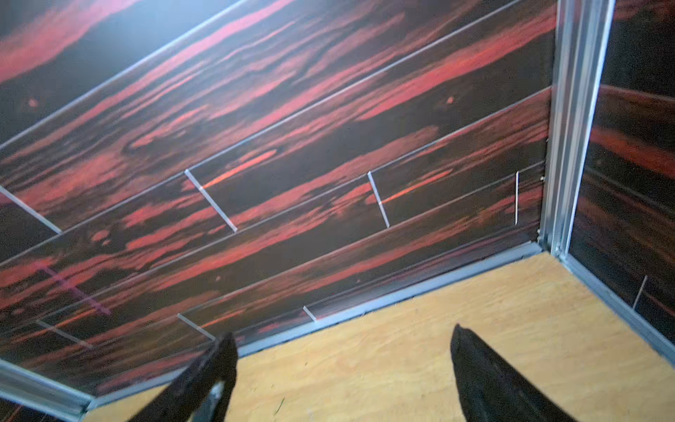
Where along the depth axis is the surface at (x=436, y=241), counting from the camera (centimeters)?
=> Depth: 43.5 centimeters.
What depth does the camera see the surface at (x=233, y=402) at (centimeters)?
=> Somewhere near 45.9 centimeters.
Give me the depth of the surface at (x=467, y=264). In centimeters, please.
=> Estimated at 46.9 centimeters.
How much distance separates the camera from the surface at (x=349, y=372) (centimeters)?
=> Approximately 41.2 centimeters.
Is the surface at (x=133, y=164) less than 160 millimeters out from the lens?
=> No
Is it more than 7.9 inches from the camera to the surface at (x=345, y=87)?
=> Yes
